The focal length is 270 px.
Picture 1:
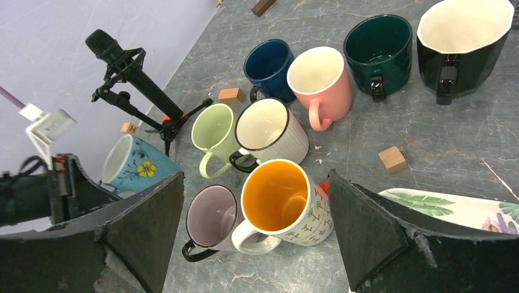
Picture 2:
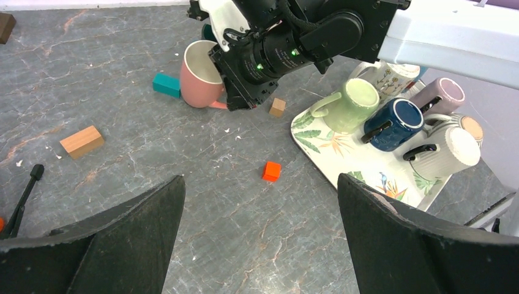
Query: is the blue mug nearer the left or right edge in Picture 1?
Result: left
